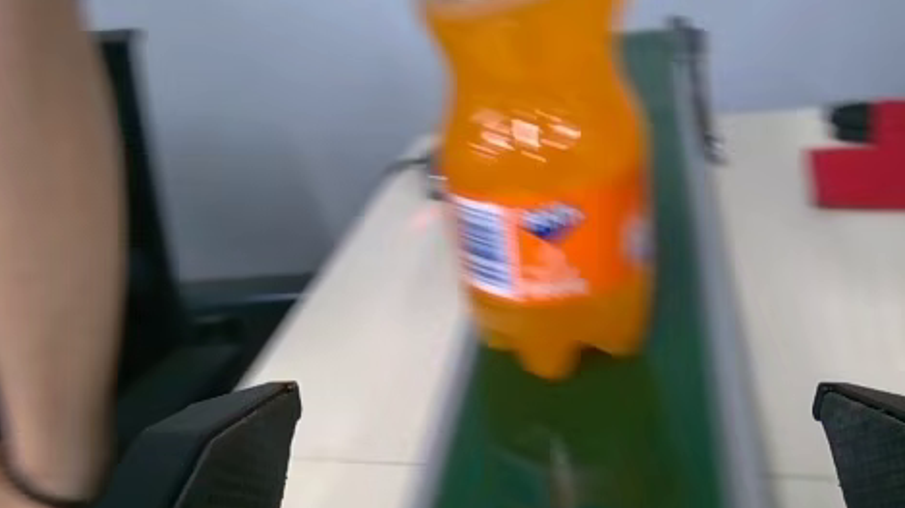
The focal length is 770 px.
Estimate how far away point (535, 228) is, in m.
0.219
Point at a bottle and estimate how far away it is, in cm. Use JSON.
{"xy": [547, 155], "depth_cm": 21.2}
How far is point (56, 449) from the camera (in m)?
0.392
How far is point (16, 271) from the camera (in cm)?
35.6
